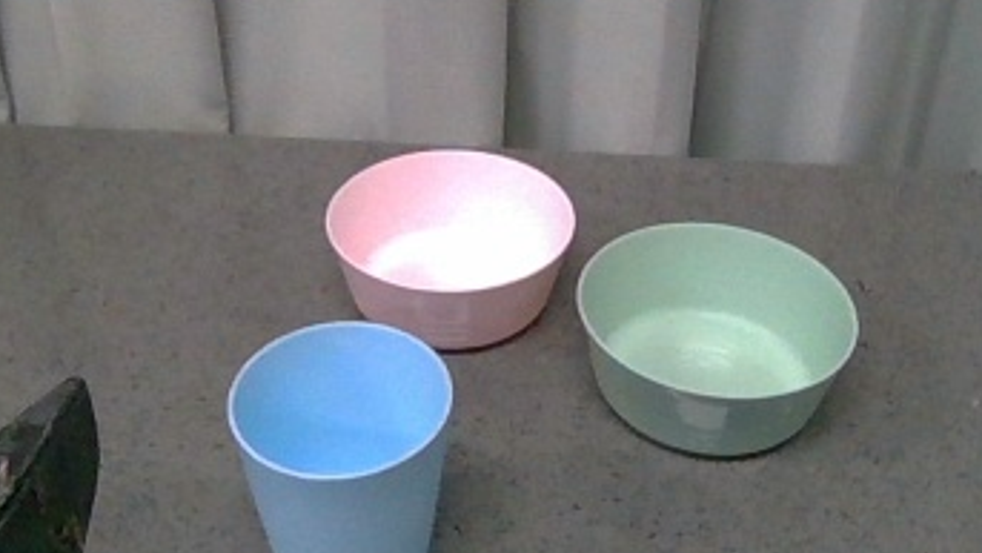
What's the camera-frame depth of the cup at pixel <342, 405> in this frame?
431 mm
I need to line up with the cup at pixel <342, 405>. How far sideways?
Left: 49 mm
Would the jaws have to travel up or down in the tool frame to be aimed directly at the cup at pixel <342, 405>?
Down
